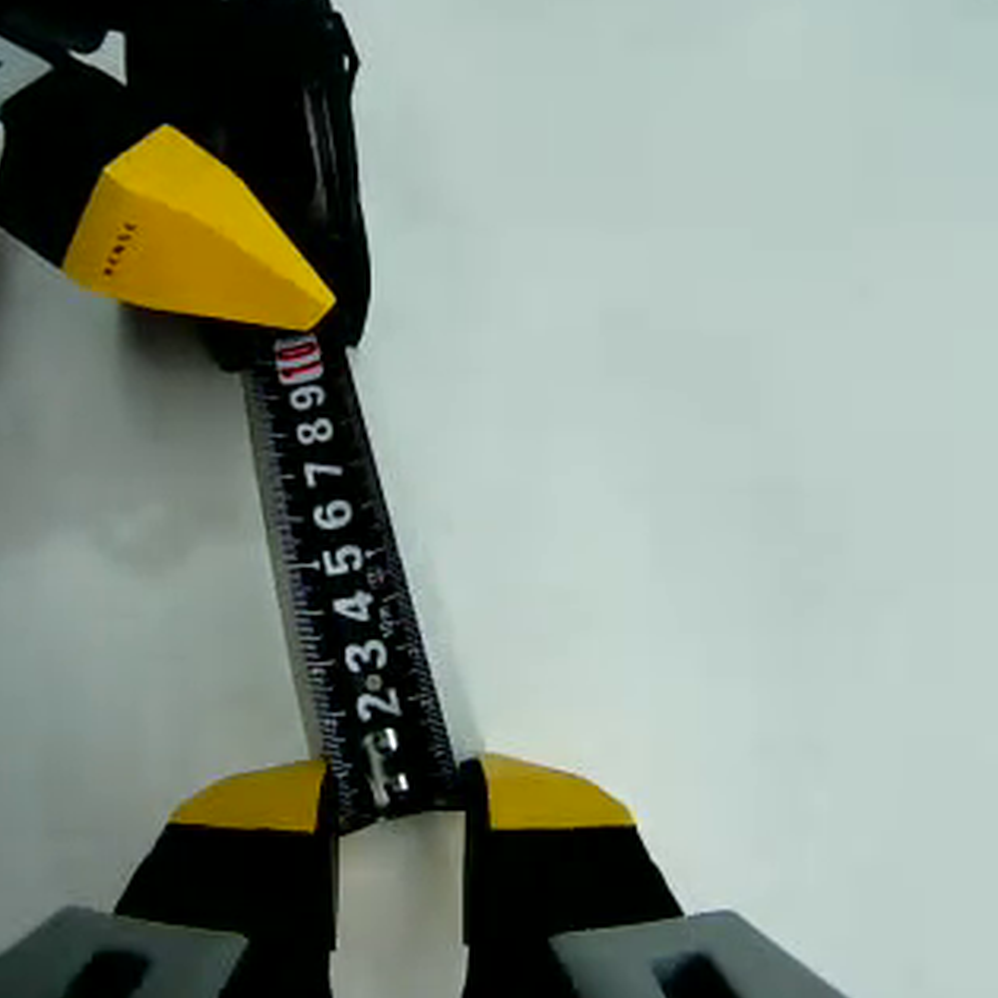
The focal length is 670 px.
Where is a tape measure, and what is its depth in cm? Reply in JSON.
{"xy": [356, 647], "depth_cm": 11.2}
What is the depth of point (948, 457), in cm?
14.5
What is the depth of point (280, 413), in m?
0.141
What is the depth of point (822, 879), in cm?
10.4
